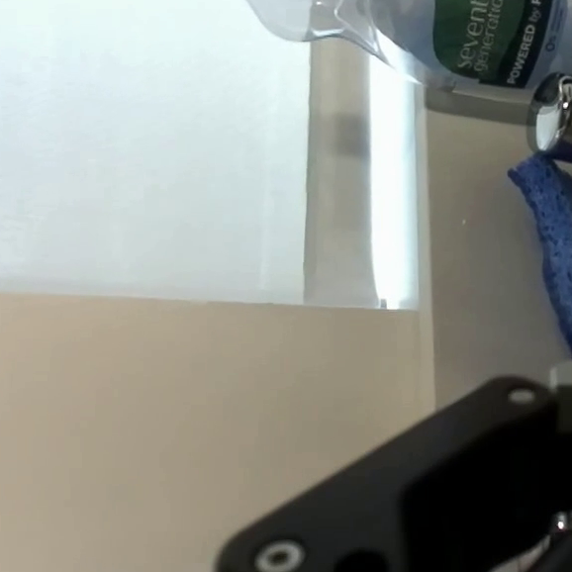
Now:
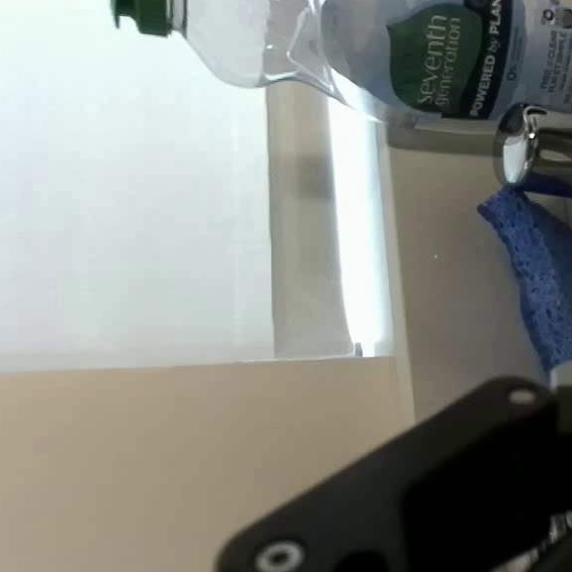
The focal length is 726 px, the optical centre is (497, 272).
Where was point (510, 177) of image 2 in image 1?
[541, 145]
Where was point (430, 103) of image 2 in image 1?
[469, 68]
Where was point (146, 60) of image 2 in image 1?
[196, 9]
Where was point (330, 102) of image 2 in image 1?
[372, 61]
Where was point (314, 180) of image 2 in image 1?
[351, 139]
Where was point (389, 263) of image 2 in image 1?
[418, 222]
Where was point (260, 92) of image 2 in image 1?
[306, 47]
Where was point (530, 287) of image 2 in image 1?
[554, 251]
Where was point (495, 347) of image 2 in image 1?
[517, 306]
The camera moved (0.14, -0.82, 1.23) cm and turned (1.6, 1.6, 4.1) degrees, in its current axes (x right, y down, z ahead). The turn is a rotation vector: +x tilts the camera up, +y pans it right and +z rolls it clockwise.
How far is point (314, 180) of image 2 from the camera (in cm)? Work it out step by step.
In image 1: (351, 139)
Lens distortion: small
Without the rotation = (351, 139) rotated by (-1.6, -1.6, -4.1) degrees = (322, 171)
Shift in y = 171 - 180 = -9 px, too small to triangulate
Depth ≈ 45.2 cm
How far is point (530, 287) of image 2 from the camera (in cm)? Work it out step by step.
In image 1: (554, 251)
Lens distortion: small
Without the rotation = (554, 251) rotated by (-1.6, -1.6, -4.1) degrees = (533, 268)
Shift in y = 268 - 287 = -19 px
Pixels from centre = 268 - 272 = -4 px
Depth = (focal length × move down - pixels from centre × move ahead) / shift = (726 × (-0.82) - (-4) × 1.23) / (-19) = (-595.32 - (-4.92)) / (-19) = -590.4 / (-19) = 31.1 cm
